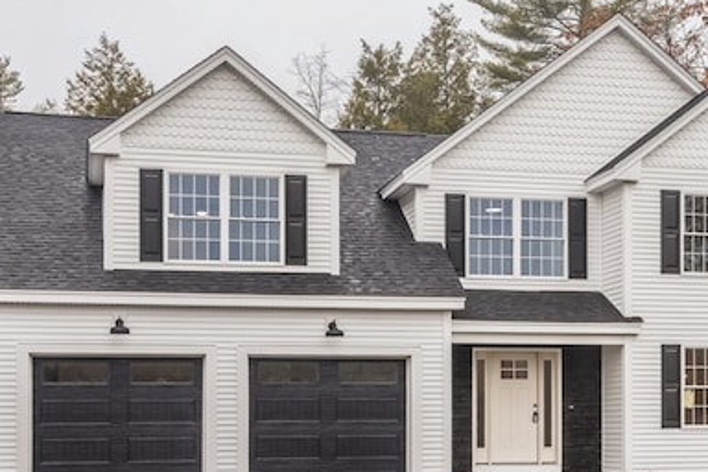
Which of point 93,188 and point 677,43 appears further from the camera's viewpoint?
point 677,43

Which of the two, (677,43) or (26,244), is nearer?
(26,244)

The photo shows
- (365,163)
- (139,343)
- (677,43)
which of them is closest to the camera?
(139,343)

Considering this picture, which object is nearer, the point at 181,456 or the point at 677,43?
the point at 181,456

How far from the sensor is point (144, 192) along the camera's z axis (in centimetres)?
2099

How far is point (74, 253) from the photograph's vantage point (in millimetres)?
20839

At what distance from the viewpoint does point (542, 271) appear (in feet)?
77.2

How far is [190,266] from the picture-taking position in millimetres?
21033

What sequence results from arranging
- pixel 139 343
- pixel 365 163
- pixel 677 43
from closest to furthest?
pixel 139 343, pixel 365 163, pixel 677 43

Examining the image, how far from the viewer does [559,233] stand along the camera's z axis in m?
23.6

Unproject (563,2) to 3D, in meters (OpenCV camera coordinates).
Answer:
(7.39, -8.25, 45.58)

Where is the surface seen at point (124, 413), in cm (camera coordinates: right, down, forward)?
(-350, 272, 2012)

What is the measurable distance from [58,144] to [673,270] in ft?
37.3

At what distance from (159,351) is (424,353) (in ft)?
13.9

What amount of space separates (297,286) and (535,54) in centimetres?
2644

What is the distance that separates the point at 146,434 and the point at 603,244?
351 inches

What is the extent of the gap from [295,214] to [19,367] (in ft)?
16.3

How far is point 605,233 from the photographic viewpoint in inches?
924

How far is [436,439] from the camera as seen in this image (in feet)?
69.1

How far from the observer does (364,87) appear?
47.9m

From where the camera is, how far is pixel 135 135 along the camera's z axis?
21141mm

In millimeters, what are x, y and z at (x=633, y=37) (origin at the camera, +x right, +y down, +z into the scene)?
(5226, -3714, 24052)

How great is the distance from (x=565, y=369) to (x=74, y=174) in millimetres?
9377
